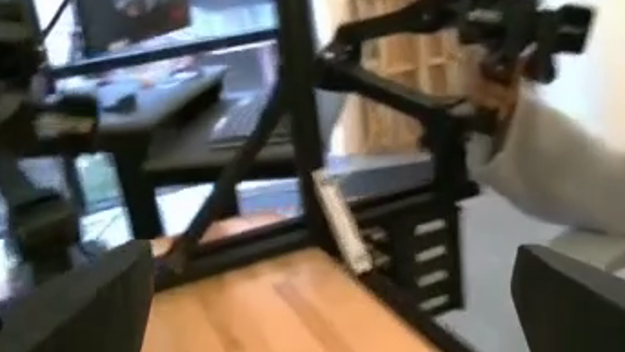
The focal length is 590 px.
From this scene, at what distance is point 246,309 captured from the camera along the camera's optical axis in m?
0.722

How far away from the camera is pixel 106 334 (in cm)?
8.4

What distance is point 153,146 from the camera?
45.08 inches

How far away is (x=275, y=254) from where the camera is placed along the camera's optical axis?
33.55 inches

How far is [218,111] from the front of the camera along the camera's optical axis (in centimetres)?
141.8

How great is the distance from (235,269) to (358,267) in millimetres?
174

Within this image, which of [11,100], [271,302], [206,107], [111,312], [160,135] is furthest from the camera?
[206,107]

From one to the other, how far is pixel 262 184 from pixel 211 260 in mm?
322

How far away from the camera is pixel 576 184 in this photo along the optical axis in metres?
0.784

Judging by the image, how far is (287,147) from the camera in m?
1.114

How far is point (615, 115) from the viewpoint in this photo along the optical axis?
11.640 ft

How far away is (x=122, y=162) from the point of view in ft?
3.618

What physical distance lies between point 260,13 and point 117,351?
11.491 feet

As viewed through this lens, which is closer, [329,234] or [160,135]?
[329,234]

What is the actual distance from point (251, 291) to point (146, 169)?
0.448 m

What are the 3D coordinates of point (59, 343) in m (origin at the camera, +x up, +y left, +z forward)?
(-0.021, 0.031, 0.070)

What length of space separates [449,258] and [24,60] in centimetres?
70.2

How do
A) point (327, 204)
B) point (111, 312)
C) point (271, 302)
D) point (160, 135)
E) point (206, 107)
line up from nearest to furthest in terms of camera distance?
point (111, 312)
point (271, 302)
point (327, 204)
point (160, 135)
point (206, 107)

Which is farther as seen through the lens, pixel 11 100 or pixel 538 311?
pixel 11 100

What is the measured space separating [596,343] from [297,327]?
2.014 feet

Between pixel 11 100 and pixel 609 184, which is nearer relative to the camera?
pixel 11 100

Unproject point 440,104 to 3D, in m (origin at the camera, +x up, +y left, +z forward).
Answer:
(0.109, -0.192, 0.903)

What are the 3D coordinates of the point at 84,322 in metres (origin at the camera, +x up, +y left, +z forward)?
(-0.019, 0.030, 0.077)
